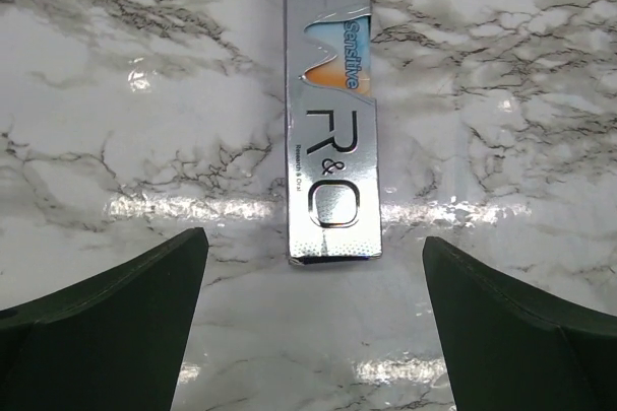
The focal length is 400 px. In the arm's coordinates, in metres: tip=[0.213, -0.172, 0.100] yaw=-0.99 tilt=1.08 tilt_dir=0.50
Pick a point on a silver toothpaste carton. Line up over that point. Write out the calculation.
Silver toothpaste carton: at (332, 189)
Going straight down, the gripper lands at: (301, 255)
Gap right in the image ≈ 0.015 m
Gap up in the image ≈ 0.032 m
Image right, in the arm's axes = (cos(yaw), sin(yaw)) = (cos(-0.99), sin(-0.99)) = (0.549, -0.836)
Image up, in the arm's axes = (-sin(yaw), cos(yaw)) = (0.836, 0.549)
Move = gap right × image right + gap up × image up = 0.015 × (0.549, -0.836) + 0.032 × (0.836, 0.549) = (0.035, 0.005) m
New position = tip + move = (0.213, -0.172) + (0.035, 0.005) = (0.248, -0.167) m
Length of the move = √(0.035² + 0.005²) = 0.035 m
Lined up to begin with (within 0.02 m)? 0.035 ≥ 0.02, so no
